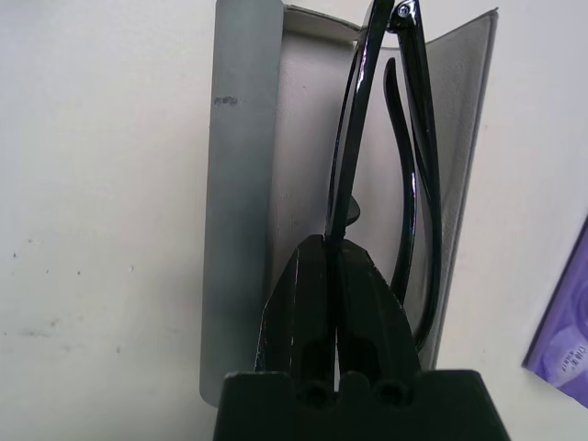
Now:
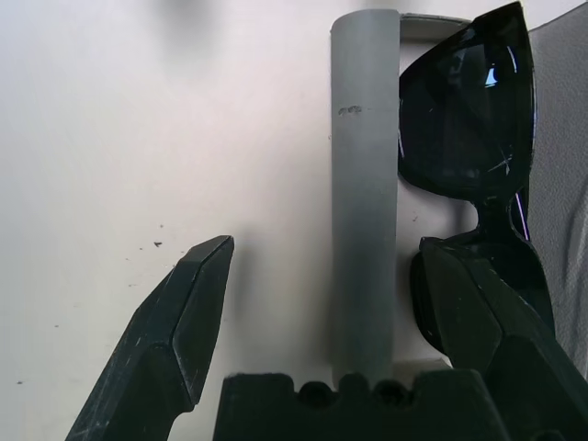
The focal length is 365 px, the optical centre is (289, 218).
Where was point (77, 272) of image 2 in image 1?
out of view
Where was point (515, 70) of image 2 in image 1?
moved
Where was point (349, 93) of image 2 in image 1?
[227, 82]
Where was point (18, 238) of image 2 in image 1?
out of view
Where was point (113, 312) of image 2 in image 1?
out of view
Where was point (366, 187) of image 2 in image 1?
[238, 187]
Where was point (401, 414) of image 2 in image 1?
on the gripper
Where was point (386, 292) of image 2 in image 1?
[254, 300]
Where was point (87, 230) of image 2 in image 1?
out of view
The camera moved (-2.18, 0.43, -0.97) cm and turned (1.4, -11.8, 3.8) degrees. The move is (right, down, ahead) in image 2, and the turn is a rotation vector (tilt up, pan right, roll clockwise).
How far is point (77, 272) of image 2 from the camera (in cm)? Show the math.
In image 1: out of view, so can't triangulate
Estimated depth ≈ 15.5 cm
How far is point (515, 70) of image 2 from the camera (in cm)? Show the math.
In image 1: it moved, so can't triangulate
Estimated depth ≈ 12.6 cm
